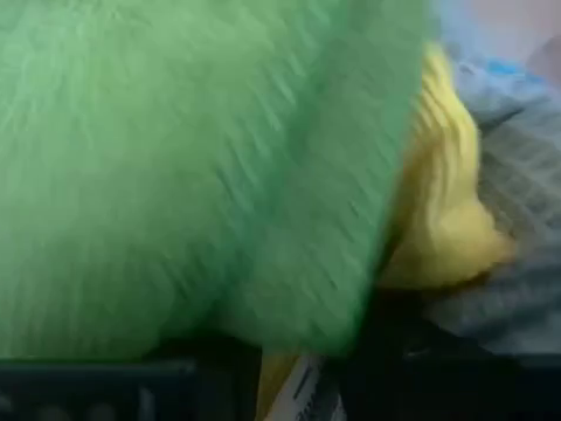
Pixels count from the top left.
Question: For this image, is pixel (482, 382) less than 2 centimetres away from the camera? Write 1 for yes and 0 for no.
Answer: 0

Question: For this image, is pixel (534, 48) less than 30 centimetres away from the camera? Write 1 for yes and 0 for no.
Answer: 1

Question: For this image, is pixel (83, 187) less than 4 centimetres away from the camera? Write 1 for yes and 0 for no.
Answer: 0

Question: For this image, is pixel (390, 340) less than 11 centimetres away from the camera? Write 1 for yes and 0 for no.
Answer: 1

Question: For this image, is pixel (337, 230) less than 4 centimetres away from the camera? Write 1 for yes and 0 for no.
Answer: 0

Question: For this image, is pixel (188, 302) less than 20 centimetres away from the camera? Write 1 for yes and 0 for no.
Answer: 1

